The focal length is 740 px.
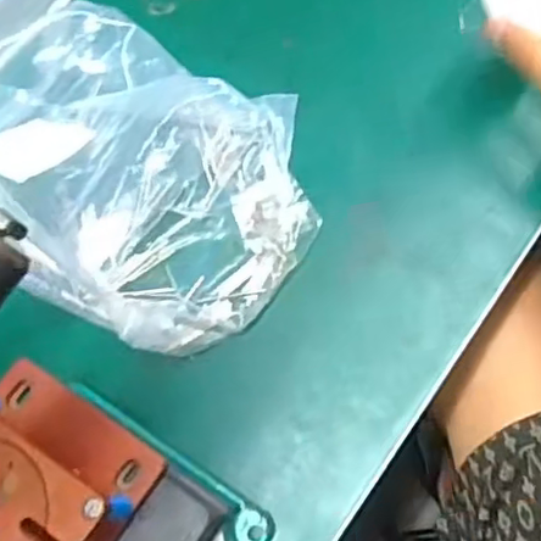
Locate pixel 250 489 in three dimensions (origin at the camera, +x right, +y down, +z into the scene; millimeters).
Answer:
(-9, 114, 403)

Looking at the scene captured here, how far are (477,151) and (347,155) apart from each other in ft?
0.263

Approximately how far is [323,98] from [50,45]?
16.4 centimetres

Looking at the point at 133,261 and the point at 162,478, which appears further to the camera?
the point at 133,261

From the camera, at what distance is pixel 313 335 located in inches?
16.92

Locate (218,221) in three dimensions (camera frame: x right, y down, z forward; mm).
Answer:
(-30, -30, 452)

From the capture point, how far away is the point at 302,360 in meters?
0.427

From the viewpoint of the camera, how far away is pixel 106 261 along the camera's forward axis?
17.62 inches

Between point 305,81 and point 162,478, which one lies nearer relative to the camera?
point 162,478

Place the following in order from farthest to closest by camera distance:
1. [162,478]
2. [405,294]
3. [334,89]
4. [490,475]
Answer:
[490,475] > [334,89] > [405,294] > [162,478]

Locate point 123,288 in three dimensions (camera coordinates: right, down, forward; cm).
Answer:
(-8.2, 0.9, 44.2)

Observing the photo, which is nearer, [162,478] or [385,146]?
[162,478]

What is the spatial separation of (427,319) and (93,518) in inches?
7.83

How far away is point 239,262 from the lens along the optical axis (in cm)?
43.6

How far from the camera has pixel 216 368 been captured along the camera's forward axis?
0.432 m

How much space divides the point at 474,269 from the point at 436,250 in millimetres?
25

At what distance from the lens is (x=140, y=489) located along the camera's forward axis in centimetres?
34.7

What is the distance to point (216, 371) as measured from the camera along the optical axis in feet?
1.417

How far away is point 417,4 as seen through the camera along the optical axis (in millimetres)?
472

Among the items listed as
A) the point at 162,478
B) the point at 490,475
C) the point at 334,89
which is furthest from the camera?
the point at 490,475

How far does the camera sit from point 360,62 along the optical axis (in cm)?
47.0

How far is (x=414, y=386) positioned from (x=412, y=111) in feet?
0.571

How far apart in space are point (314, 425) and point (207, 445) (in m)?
0.058
